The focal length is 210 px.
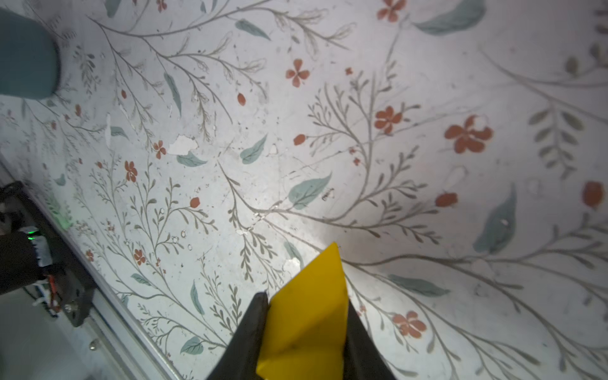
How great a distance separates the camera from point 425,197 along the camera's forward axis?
0.352 feet

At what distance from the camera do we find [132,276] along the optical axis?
0.214 metres

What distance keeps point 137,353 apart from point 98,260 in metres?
0.104

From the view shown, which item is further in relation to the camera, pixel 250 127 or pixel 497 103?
pixel 250 127

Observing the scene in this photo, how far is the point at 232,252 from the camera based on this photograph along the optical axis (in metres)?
0.161

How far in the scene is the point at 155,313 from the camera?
0.677ft

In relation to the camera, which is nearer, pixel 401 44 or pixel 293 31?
pixel 401 44

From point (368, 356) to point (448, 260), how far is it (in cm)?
7.1

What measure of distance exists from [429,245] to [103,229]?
11.88 inches

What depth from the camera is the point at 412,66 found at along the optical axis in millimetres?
103

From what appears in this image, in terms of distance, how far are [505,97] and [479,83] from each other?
0.011 meters

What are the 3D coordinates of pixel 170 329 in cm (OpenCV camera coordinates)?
(-12.4, 12.7, 20.0)

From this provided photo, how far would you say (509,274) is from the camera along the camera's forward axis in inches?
3.84

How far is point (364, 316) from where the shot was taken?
0.414 feet

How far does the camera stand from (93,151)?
0.218 m

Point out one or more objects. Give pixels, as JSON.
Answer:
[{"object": "yellow wedge", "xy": [309, 316]}]

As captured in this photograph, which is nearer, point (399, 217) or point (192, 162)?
point (399, 217)

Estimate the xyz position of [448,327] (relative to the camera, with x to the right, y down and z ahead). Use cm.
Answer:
(7.5, 6.9, 11.0)
